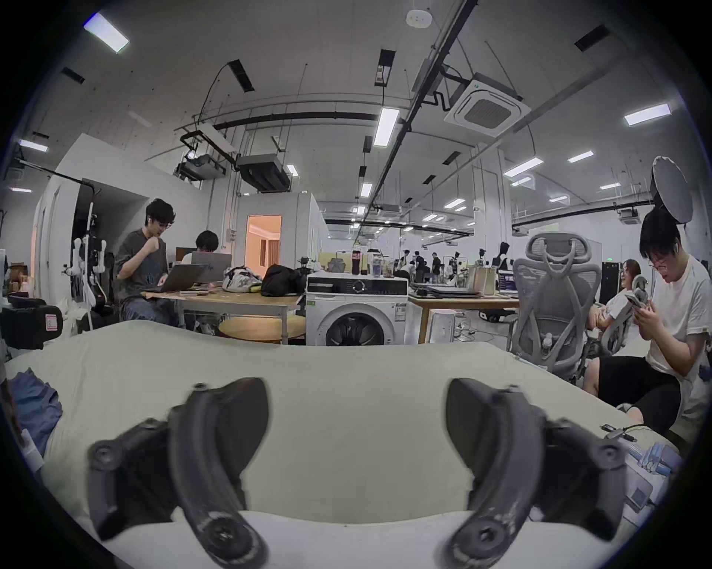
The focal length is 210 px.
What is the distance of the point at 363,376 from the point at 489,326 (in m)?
3.696

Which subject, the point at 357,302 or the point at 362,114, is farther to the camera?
the point at 362,114

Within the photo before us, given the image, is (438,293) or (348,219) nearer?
(438,293)

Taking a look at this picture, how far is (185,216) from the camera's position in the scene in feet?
13.332

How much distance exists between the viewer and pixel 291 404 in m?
0.438

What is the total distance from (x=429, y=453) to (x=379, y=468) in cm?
10.0

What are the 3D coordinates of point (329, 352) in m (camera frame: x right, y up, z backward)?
(-0.103, -0.270, -0.806)

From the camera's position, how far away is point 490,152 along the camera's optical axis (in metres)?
4.968

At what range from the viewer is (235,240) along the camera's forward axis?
5.539 m

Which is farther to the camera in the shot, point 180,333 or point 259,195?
point 259,195

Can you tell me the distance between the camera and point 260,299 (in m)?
0.972

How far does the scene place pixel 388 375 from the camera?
62.6cm

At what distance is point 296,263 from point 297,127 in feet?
13.611

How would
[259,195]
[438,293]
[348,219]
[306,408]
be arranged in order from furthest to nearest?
[348,219]
[259,195]
[438,293]
[306,408]

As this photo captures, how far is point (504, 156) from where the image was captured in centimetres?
506.6

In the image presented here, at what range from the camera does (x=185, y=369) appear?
1.576ft

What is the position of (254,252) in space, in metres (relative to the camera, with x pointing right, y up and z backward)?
(-3.129, 1.012, -5.992)

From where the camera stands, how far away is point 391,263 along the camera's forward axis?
52.43 inches

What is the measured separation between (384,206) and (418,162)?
7.273 feet

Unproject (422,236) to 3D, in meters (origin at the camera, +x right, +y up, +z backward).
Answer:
(2.594, 1.881, -7.811)

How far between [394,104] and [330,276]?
4076 millimetres

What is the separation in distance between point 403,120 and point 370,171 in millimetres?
4699

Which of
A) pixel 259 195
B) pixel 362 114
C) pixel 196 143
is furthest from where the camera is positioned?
pixel 259 195
